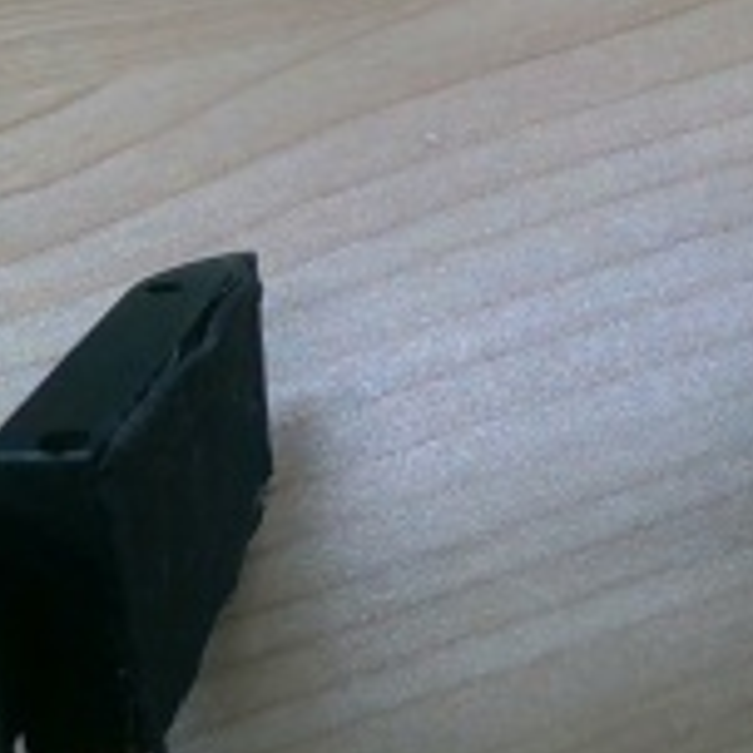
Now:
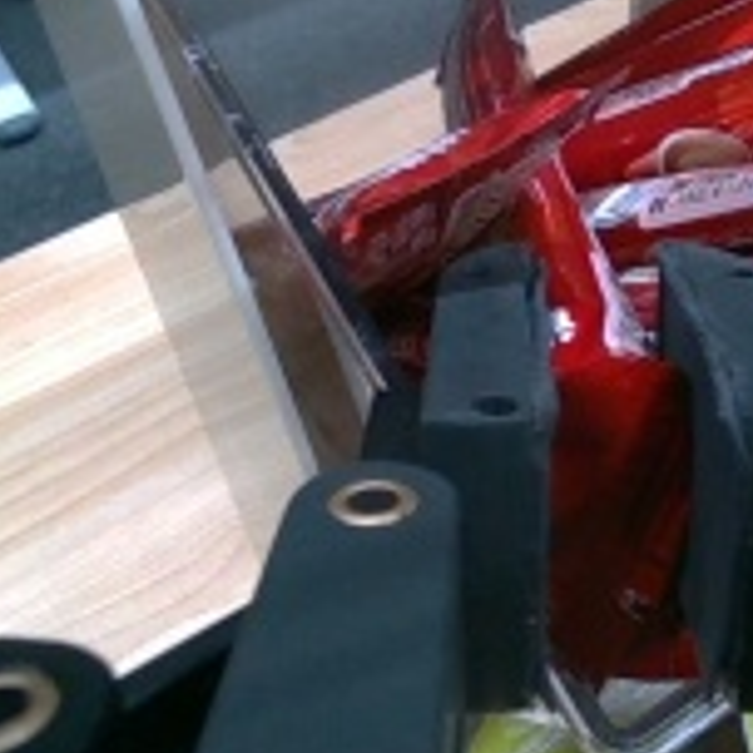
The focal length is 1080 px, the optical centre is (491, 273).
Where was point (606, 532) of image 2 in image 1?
moved
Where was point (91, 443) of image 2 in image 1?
out of view
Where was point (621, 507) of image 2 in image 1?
moved
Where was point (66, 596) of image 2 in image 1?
out of view
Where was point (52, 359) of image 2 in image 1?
out of view
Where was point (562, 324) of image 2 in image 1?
moved
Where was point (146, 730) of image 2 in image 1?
on the gripper
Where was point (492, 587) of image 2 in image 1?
on the gripper
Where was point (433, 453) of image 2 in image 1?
on the gripper
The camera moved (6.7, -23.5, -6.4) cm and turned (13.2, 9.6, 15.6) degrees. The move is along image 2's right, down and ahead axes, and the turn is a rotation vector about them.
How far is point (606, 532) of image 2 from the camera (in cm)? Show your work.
Match in image 1: it moved, so can't triangulate
Estimated depth ≈ 8.8 cm
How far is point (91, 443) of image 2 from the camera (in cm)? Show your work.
Match in image 1: out of view, so can't triangulate
Estimated depth ≈ 36.9 cm
